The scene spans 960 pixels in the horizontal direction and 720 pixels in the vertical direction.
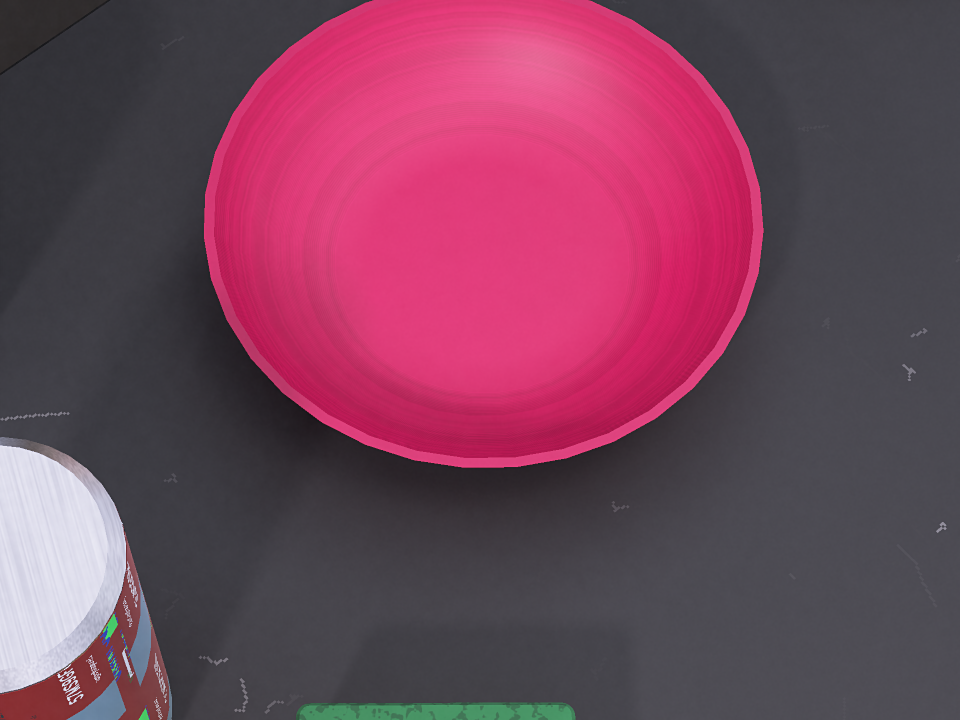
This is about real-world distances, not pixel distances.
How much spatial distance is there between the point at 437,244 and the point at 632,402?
8.6cm

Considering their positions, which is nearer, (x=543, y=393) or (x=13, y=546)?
(x=13, y=546)

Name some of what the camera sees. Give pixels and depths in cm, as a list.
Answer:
- bowl (483, 227): 75.5 cm

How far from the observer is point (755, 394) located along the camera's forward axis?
2.414 feet

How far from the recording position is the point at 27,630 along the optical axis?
0.569m

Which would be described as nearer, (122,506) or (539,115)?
(122,506)

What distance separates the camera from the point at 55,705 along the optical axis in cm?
58.5

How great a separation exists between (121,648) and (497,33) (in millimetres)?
260

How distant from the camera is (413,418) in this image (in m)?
0.716

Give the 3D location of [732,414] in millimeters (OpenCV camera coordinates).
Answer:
(76, 16, 733)

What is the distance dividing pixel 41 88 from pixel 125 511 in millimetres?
151

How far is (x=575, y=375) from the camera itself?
731mm

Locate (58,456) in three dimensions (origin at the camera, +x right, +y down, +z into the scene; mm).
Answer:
(-102, 23, 592)

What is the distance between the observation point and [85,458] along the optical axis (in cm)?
72.3

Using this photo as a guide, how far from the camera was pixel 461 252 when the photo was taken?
0.751 meters

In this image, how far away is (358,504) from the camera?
28.25 inches

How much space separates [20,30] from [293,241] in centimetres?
56.7
